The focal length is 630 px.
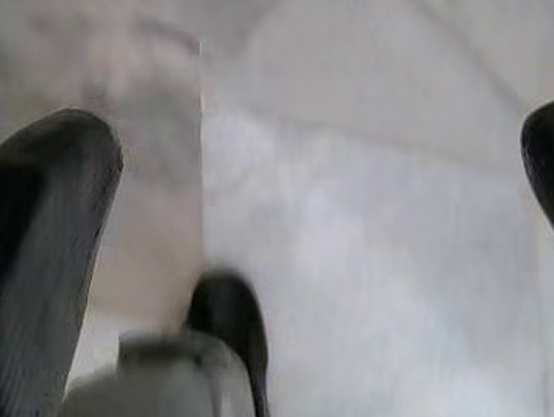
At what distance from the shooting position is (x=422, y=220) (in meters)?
0.635

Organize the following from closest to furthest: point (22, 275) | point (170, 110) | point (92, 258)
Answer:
point (22, 275) < point (92, 258) < point (170, 110)

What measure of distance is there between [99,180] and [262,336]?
1.772ft

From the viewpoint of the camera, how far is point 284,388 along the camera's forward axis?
2.076 feet

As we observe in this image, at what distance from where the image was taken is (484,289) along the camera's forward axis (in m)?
0.635

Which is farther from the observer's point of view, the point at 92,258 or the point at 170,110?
the point at 170,110

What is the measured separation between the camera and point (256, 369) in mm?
598

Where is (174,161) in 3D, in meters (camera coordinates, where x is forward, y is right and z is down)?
(0.633, -0.104, -0.048)

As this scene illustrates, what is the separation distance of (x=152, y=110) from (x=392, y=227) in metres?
0.266

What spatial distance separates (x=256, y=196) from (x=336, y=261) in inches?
3.95

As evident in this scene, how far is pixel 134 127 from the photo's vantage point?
63.3 centimetres

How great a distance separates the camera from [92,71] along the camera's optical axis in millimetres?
634

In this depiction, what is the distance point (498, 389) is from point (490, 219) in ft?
0.521

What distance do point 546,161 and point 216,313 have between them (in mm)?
515

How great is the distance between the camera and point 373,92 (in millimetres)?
635

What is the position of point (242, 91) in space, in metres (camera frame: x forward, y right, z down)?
(0.633, -0.035, -0.119)

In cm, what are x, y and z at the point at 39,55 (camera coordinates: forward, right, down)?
(63.5, -25.0, -16.1)

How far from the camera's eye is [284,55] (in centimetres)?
63.3

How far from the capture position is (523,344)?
63.5 cm

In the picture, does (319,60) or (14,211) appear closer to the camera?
(14,211)

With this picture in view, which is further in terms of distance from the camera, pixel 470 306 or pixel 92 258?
pixel 470 306

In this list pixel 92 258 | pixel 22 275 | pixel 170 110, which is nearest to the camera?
pixel 22 275
